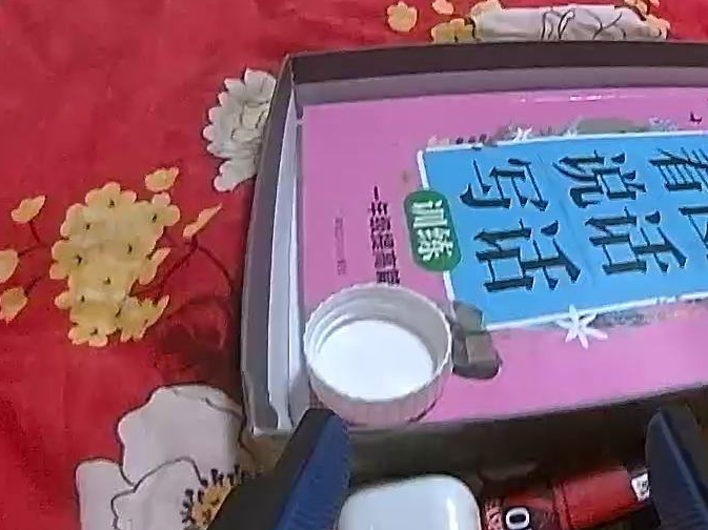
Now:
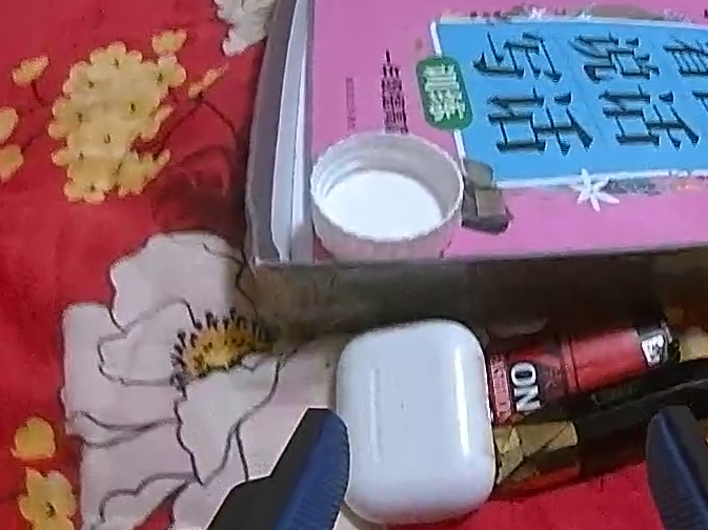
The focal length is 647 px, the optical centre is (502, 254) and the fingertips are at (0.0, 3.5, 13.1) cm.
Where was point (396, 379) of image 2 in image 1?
out of view
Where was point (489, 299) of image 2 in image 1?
[481, 445]
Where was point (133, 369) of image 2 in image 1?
[145, 525]
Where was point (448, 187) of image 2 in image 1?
[438, 338]
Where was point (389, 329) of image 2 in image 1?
[386, 486]
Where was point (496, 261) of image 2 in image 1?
[486, 421]
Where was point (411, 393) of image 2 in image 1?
out of view
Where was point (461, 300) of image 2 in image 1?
[453, 450]
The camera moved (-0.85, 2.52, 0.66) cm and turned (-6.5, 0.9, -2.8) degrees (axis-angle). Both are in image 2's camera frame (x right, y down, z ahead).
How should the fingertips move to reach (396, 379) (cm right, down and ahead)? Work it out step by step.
Match in image 1: out of view, so can't triangulate
Depth ≈ 17.5 cm
Right of the camera = (x - centre x) · depth / focal length = (396 - 502) · 17.5 / 647 = -2.9 cm
Down from the camera = (y - centre y) · depth / focal length = (379 - 254) · 17.5 / 647 = 3.4 cm
From the fingertips = (right, down, depth) - fingertips = (-2.9, 3.4, 17.5) - (0.0, 3.5, 13.1) = (-2.9, -0.1, 4.4) cm
Is that point where the fingertips would close? no
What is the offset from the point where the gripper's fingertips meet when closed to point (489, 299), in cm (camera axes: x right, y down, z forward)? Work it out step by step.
Match in image 1: (481, 445)
Lens distortion: too large to triangulate
Depth ≈ 19.5 cm
Right of the camera = (x - centre x) · depth / focal length = (489 - 502) · 19.5 / 647 = -0.4 cm
Down from the camera = (y - centre y) · depth / focal length = (299 - 254) · 19.5 / 647 = 1.4 cm
From the fingertips = (right, down, depth) - fingertips = (-0.4, 1.4, 19.5) - (0.0, 3.5, 13.1) = (-0.4, -2.1, 6.4) cm
Is that point where the fingertips would close? no
